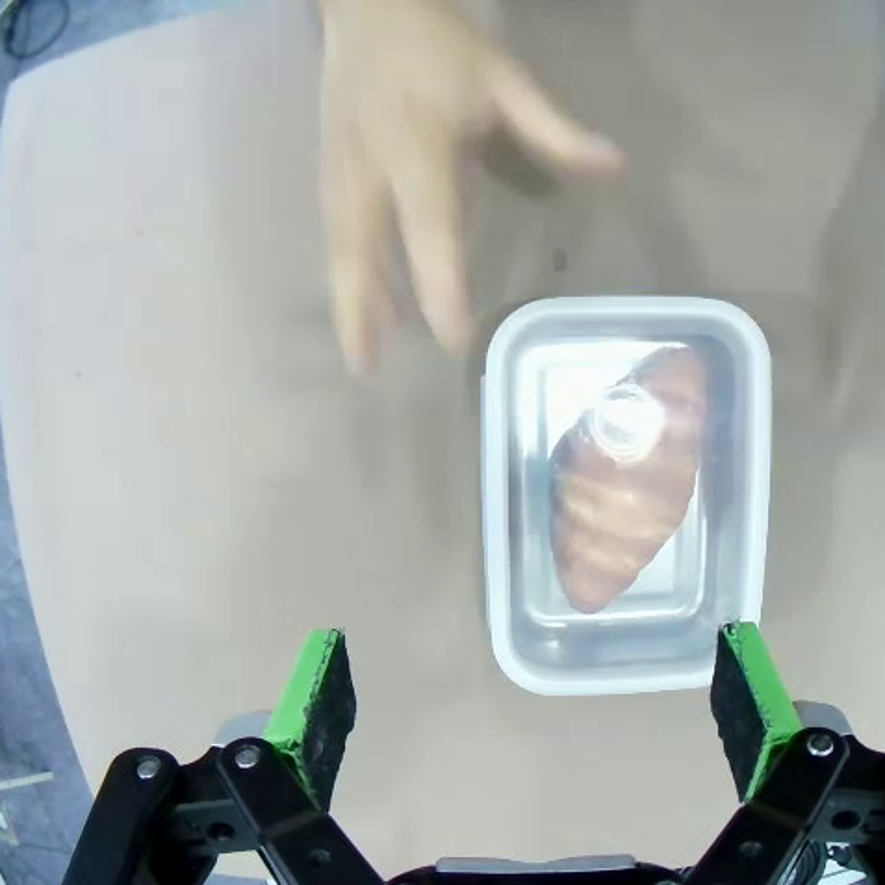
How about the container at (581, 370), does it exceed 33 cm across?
No.
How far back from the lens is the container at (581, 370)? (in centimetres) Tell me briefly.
Estimated at 35.4 cm.
